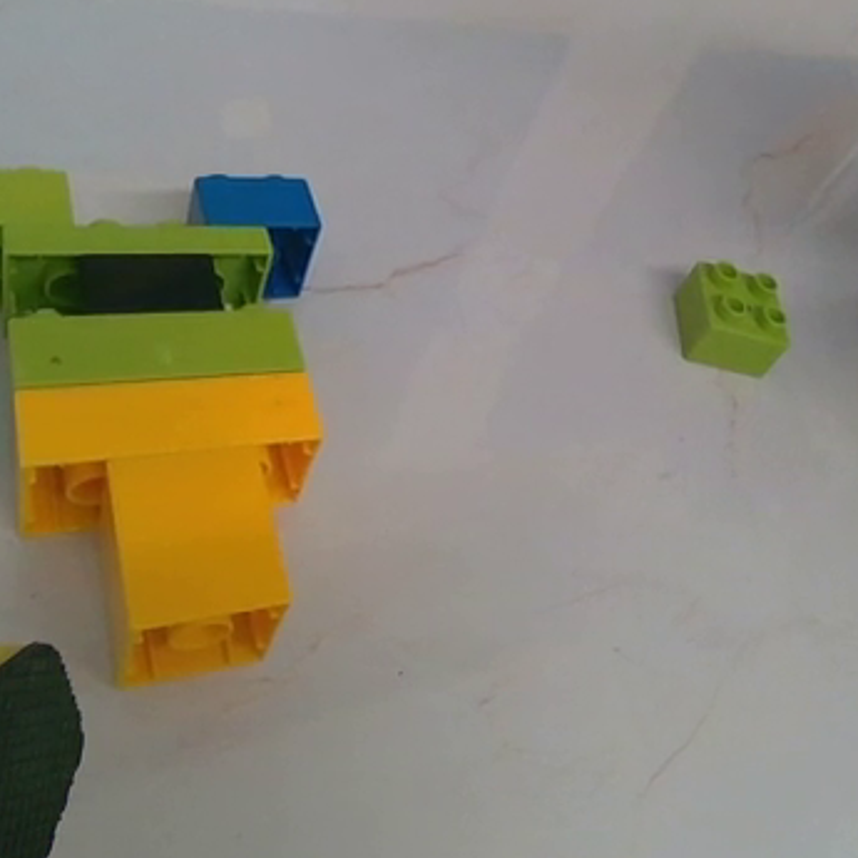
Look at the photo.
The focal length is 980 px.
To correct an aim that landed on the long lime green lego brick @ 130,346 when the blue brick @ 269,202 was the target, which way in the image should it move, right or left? right
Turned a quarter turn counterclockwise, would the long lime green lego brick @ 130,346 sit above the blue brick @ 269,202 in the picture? no
